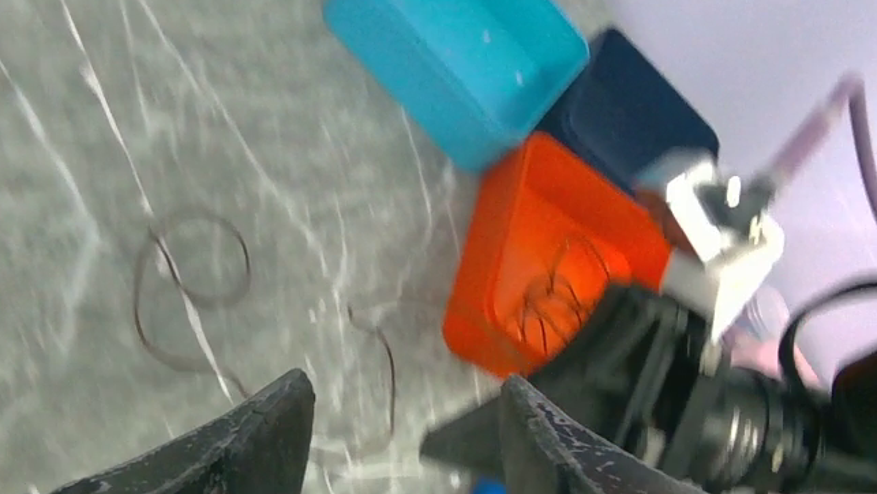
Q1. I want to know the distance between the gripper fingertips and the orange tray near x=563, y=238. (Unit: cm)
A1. 41.1 cm.

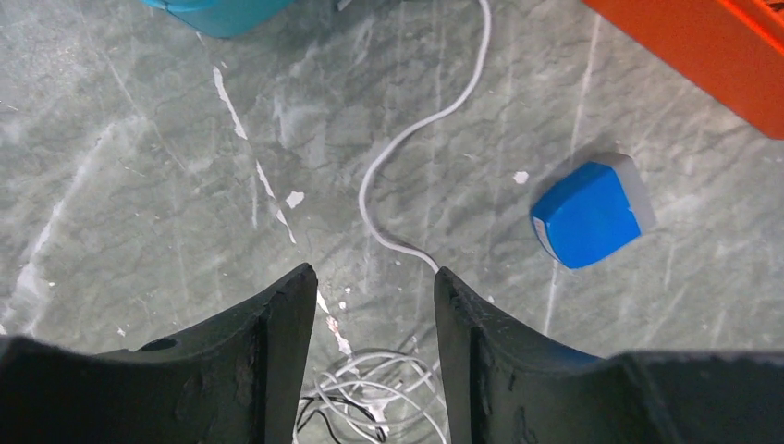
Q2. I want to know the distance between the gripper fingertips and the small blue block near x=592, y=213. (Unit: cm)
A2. 11.4 cm.

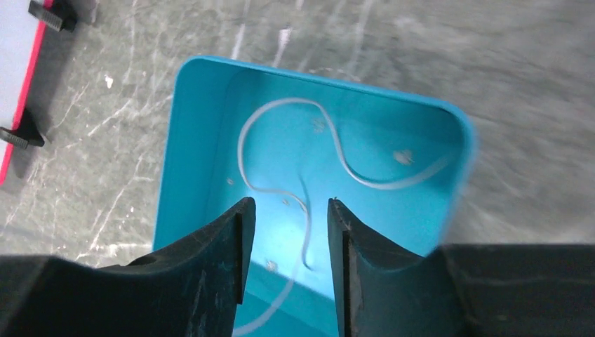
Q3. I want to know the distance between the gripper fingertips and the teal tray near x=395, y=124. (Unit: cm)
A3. 9.7 cm.

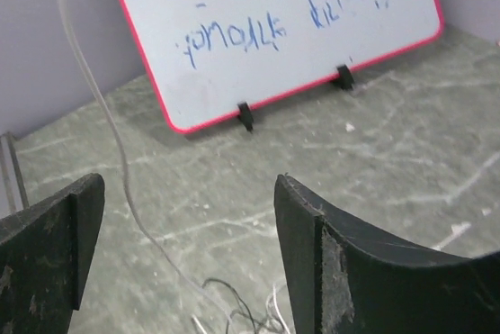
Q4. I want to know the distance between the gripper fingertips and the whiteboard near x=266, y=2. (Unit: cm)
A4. 44.8 cm.

